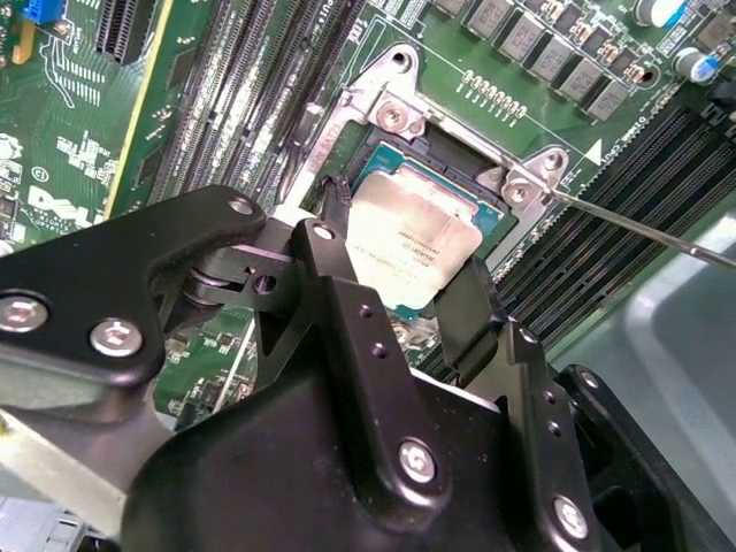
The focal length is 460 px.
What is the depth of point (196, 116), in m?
0.13
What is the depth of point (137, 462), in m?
0.06
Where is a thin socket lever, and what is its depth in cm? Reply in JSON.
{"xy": [644, 230], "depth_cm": 10.9}
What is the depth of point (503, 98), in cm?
13.1
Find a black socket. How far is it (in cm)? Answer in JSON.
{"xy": [455, 151], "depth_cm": 14.1}
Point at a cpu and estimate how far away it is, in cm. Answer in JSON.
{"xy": [412, 236], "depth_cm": 15.0}
